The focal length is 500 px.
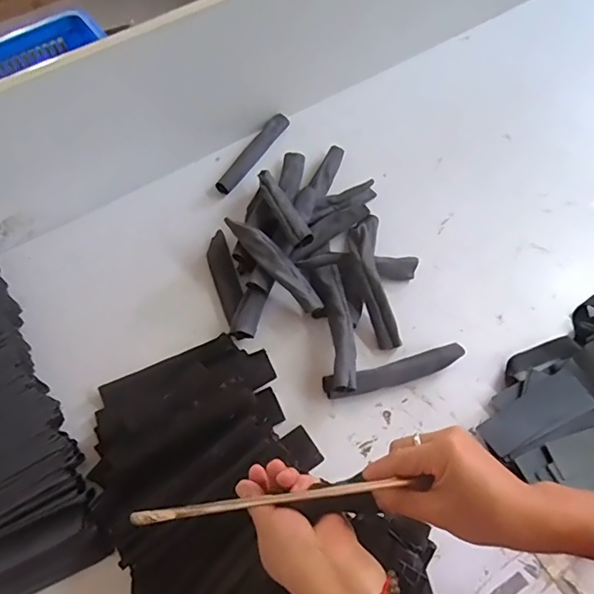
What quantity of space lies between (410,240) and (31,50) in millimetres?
870

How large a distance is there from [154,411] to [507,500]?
0.420 m

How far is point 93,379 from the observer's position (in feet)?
2.300

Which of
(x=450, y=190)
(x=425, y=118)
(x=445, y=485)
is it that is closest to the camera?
(x=445, y=485)

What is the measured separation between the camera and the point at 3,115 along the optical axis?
0.745 m

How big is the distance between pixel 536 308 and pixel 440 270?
5.80 inches

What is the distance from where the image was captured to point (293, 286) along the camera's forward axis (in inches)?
27.51

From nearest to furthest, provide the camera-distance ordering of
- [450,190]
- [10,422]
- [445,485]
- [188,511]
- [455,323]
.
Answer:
[188,511]
[445,485]
[10,422]
[455,323]
[450,190]

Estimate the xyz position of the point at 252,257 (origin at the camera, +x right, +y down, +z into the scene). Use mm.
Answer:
(-64, -57, 711)

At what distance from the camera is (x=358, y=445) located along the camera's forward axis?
0.637 m

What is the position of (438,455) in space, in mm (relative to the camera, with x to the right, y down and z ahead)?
(105, 117, 368)

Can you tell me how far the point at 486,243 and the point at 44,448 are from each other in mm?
692

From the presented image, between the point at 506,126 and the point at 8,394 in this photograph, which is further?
the point at 506,126

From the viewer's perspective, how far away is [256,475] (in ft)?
1.507

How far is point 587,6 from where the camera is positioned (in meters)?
1.050

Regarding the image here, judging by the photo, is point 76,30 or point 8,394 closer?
point 8,394

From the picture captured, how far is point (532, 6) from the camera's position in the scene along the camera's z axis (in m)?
1.038

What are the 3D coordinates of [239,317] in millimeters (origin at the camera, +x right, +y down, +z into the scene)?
(-81, 29, 702)

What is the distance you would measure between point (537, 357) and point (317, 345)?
0.296 metres

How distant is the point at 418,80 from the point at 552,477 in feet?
2.537

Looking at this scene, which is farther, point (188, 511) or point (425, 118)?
point (425, 118)

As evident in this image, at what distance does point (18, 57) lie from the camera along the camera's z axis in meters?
1.020

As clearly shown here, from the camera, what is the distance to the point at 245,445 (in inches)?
23.04
